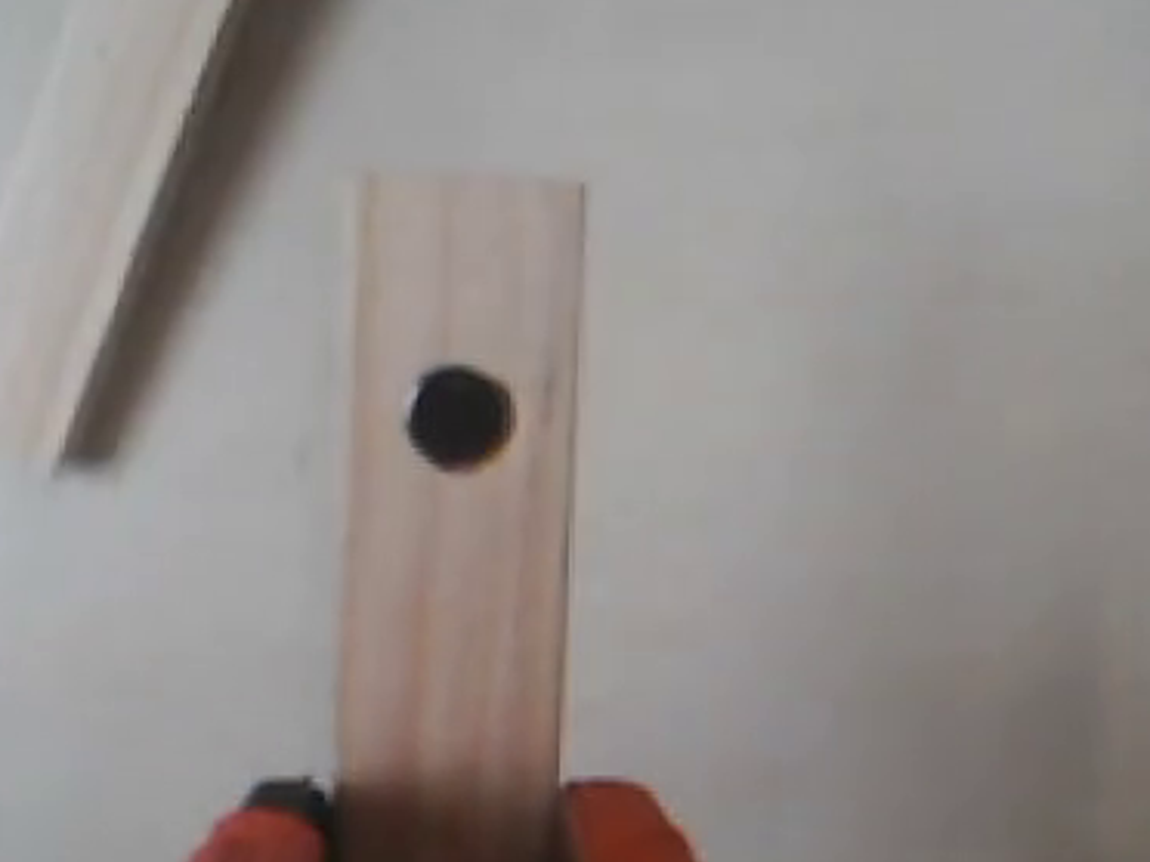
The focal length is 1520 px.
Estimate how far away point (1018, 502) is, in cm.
17.2
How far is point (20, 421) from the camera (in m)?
0.19
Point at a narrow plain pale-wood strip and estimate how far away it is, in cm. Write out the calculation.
Position in the image: (471, 261)
Edges: (340, 733), (557, 741)
Apparent size = sqrt((557 - 340)^2 + (741 - 733)^2) = 217 px
True size: about 1.5 cm
Depth = focal length * true size / apparent size = 1520 * 1.5 / 217 = 10.5 cm
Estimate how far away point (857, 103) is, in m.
0.17
